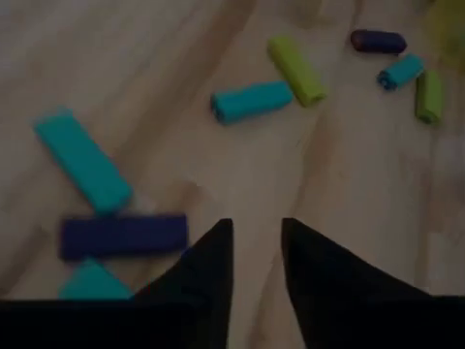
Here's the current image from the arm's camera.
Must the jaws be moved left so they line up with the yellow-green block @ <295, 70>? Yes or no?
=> no
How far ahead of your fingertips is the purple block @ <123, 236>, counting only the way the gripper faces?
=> around 6.8cm
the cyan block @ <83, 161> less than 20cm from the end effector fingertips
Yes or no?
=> yes
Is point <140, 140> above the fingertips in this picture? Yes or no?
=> yes
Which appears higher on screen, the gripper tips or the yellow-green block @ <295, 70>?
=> the yellow-green block @ <295, 70>
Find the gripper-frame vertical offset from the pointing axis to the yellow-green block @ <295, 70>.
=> up: 4.9cm
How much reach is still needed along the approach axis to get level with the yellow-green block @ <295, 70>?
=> around 22.7cm
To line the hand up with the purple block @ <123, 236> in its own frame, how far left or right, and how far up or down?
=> left: 7.4cm, down: 4.2cm
